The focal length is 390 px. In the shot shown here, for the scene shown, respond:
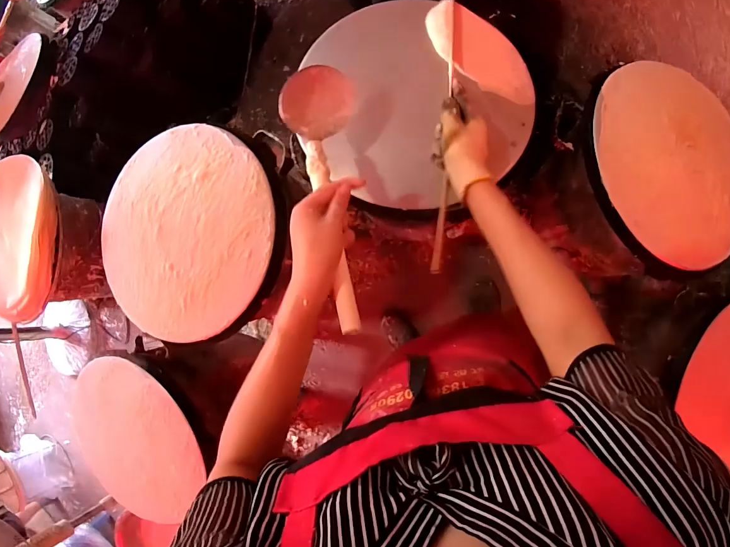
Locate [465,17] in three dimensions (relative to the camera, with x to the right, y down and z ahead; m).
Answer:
(0.166, -0.417, 0.522)

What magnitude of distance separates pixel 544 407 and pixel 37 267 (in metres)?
0.923

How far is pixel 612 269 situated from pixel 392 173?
517mm

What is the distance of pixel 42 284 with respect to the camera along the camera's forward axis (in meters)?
0.636

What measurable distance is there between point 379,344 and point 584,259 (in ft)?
2.576

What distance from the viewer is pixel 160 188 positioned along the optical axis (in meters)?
0.612

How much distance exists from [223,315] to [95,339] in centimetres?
146.7

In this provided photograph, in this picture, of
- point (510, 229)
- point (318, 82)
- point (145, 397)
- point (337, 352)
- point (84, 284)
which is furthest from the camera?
point (337, 352)

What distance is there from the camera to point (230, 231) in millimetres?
588

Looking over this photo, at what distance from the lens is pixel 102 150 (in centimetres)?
102.3

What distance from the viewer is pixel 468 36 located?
0.525 meters

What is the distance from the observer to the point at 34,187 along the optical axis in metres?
0.609

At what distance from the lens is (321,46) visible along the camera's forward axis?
0.563 metres

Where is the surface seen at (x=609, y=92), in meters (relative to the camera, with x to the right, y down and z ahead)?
(0.413, -0.300, 0.508)

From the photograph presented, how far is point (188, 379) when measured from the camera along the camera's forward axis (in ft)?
2.298

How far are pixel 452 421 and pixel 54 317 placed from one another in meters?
2.076

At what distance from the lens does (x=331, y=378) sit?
143.9 cm

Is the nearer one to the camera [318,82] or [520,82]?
[318,82]

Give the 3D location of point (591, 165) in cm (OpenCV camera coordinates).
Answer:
(36.5, -17.1, 53.3)

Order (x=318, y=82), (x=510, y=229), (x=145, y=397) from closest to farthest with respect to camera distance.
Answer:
(x=510, y=229), (x=318, y=82), (x=145, y=397)

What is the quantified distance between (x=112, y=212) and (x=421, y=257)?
1.035m

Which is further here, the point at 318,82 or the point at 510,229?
the point at 318,82
